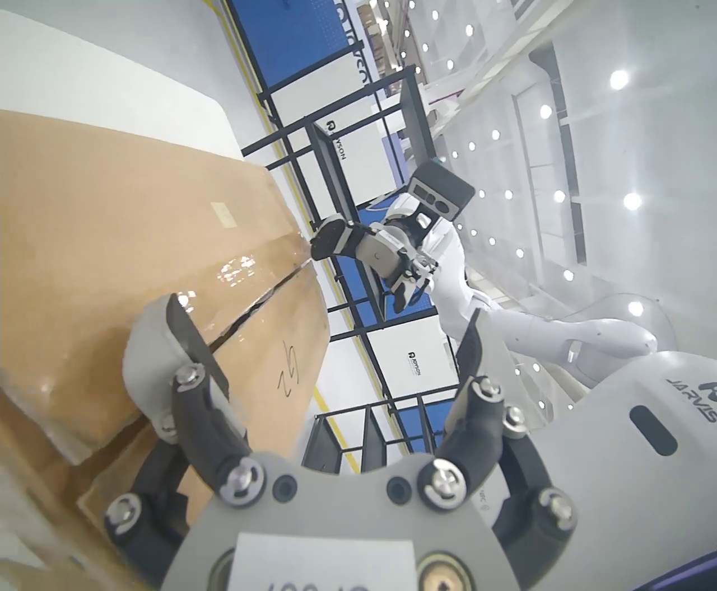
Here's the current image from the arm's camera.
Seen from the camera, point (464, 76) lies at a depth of 4.79m.
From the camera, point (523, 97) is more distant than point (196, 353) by 4.41m.
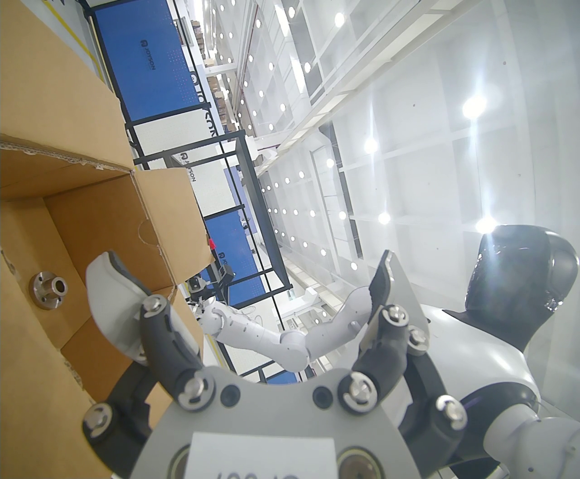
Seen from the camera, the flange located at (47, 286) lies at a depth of 0.29m.
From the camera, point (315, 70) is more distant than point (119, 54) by 2.97m.
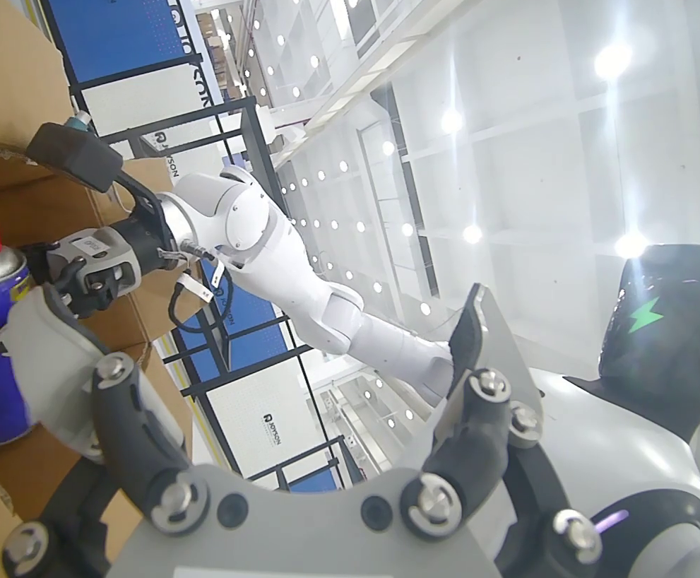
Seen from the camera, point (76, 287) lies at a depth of 0.24m.
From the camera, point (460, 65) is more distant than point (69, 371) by 4.53m.
